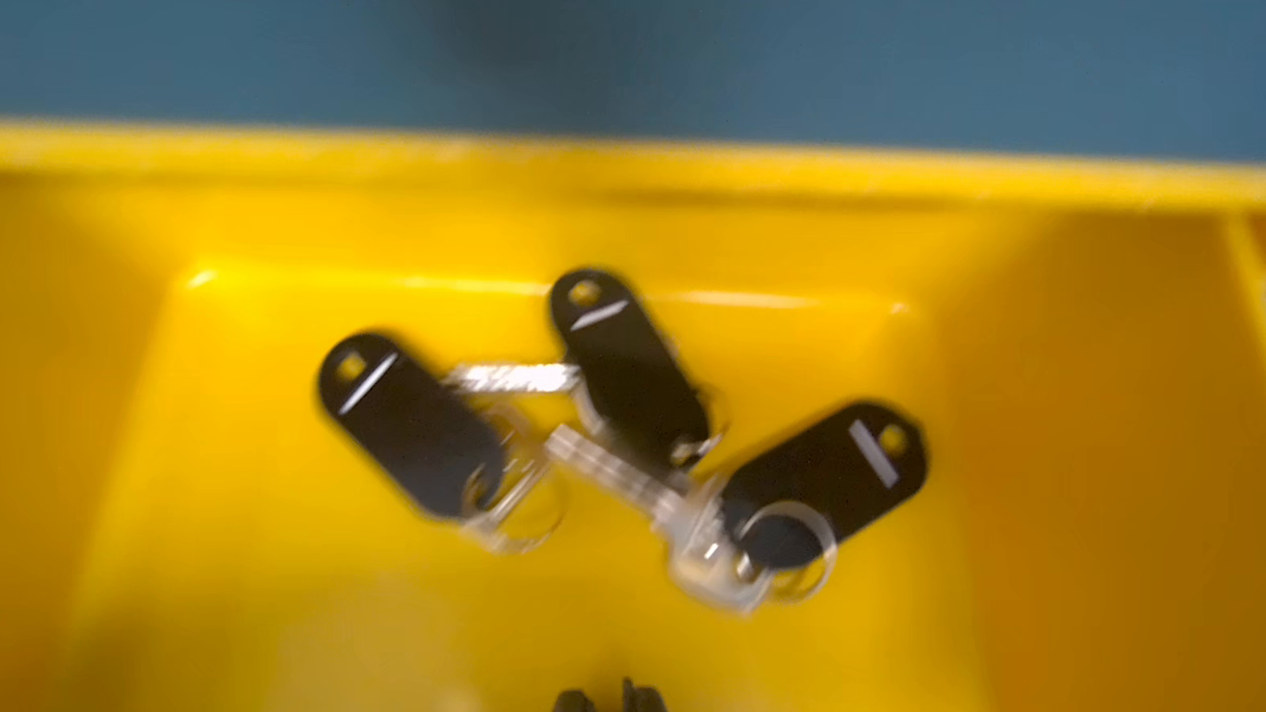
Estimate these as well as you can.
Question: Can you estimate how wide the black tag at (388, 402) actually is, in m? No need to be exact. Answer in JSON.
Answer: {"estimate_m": 0.02}

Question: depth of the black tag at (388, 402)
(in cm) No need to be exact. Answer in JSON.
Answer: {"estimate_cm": 12}

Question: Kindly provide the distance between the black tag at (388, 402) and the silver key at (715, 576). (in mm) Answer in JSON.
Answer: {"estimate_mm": 77}

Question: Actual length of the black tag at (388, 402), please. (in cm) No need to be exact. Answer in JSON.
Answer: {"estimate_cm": 5}

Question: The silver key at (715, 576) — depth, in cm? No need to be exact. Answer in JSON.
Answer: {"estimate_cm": 11}

